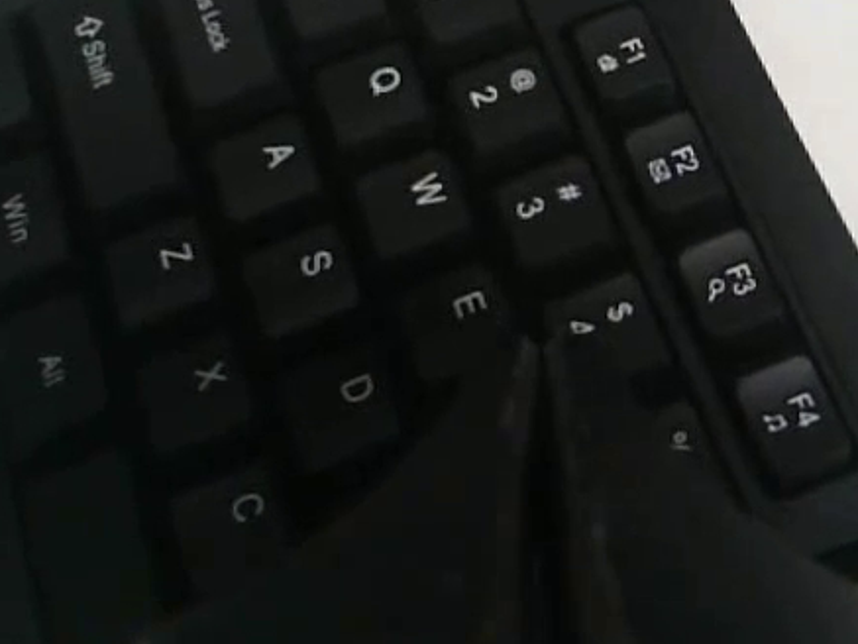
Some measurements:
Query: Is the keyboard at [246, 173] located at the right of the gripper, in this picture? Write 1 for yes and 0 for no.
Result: 0
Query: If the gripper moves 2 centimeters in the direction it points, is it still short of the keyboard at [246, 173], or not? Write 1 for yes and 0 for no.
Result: 1
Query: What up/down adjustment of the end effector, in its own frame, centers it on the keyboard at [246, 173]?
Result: 2.3 centimeters up
